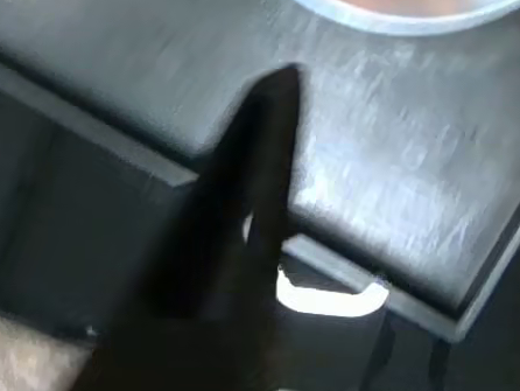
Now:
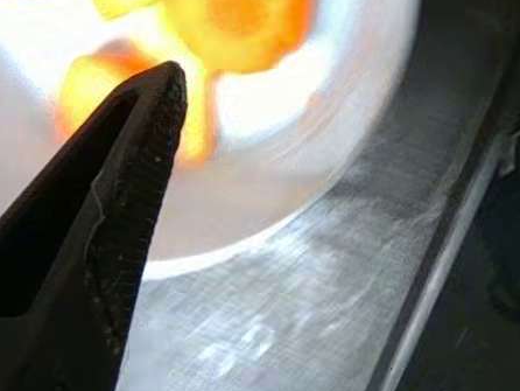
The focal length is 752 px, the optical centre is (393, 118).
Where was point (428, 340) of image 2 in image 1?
out of view
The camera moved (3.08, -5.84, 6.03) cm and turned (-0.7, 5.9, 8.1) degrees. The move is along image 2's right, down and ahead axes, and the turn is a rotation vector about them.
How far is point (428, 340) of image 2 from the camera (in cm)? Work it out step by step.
Match in image 1: out of view, so can't triangulate
Estimated depth ≈ 21.0 cm
